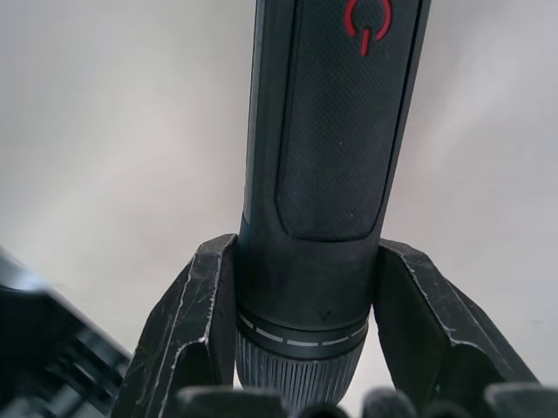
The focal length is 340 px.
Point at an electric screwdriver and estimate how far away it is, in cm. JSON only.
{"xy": [336, 61], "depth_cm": 6.0}
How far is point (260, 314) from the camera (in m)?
0.082
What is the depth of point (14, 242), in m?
0.142
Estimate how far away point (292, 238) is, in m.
0.074
